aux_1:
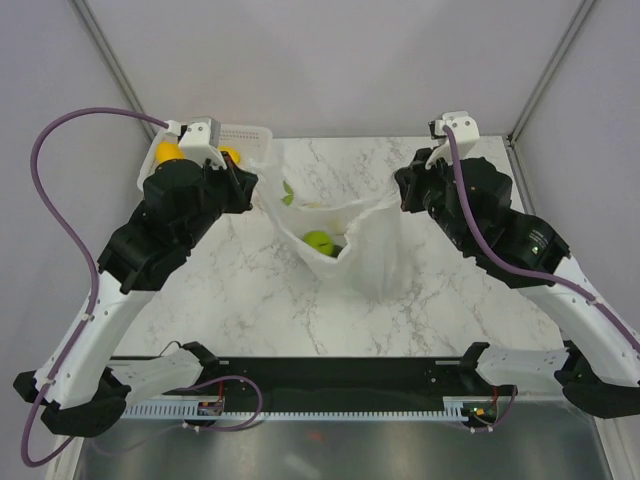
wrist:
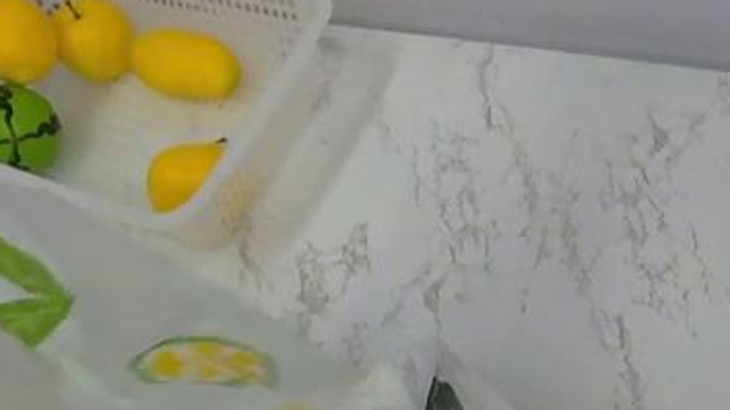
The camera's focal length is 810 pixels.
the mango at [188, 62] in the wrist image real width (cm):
6
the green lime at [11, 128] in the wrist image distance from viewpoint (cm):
71
